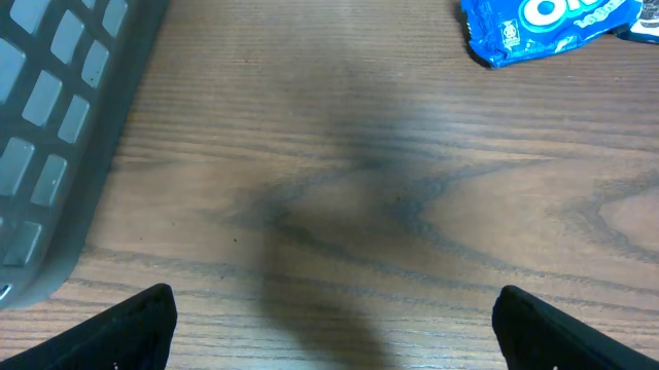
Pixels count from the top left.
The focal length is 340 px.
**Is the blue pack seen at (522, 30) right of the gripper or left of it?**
My answer: right.

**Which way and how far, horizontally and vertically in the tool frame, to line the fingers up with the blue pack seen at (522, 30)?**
Move 13 centimetres right and 7 centimetres up.

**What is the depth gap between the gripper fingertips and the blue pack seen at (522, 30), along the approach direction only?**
I'd say 17 centimetres.

